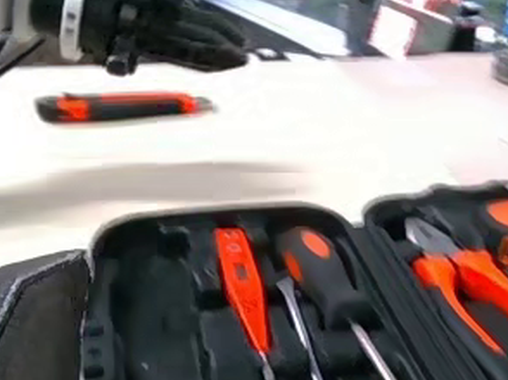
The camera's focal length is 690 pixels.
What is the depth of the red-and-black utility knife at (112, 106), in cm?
62.3
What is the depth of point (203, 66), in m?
0.45
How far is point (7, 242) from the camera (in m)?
0.41
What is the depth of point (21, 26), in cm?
41.5
